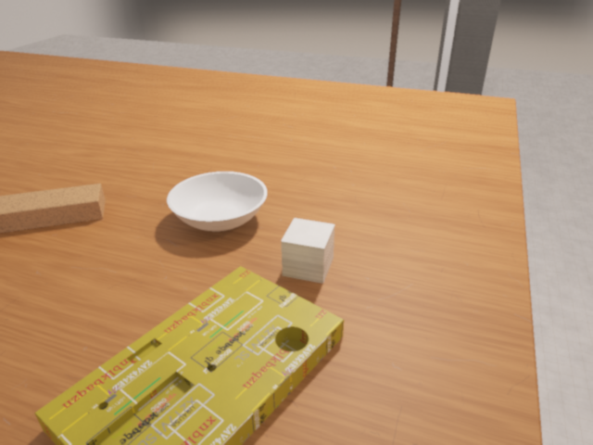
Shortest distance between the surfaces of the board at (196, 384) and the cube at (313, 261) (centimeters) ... 2.9
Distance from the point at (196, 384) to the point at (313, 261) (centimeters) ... 15.2
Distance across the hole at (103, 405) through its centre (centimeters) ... 0.6
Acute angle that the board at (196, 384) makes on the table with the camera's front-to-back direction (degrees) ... 38
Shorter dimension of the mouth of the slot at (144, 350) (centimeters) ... 0.9
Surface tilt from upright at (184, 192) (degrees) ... 31
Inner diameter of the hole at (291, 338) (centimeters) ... 2.5
